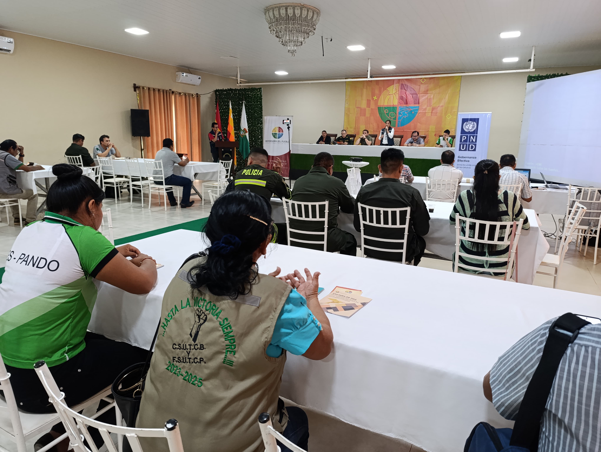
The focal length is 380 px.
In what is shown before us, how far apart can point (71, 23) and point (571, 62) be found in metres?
9.98

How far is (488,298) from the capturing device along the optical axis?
141cm

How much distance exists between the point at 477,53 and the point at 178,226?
22.3 feet

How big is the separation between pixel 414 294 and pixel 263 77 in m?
11.3

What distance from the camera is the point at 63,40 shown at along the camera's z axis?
24.5ft

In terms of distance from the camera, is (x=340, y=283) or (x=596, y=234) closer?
(x=340, y=283)

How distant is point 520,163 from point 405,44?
394 centimetres

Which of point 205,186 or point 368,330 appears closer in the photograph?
point 368,330

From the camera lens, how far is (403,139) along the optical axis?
10.7m

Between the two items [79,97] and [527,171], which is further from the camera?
[79,97]

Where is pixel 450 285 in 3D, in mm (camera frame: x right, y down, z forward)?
(607, 241, 1534)

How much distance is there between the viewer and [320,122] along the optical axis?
12000 millimetres

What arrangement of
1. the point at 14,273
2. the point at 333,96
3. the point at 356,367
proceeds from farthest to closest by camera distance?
the point at 333,96 > the point at 14,273 > the point at 356,367

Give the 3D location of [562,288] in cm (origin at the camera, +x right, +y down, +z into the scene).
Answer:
(248, 59, 360)

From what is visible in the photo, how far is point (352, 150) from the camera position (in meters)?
9.16

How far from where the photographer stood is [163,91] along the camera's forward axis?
9797 mm

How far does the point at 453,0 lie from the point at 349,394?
520 cm

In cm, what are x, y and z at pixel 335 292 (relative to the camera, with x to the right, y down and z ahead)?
(14, 26, 148)

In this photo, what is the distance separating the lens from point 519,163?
344 inches

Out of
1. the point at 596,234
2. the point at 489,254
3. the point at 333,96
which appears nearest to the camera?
the point at 489,254

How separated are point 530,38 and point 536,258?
5.41m

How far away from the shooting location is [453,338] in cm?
115

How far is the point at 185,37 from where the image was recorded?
695 centimetres
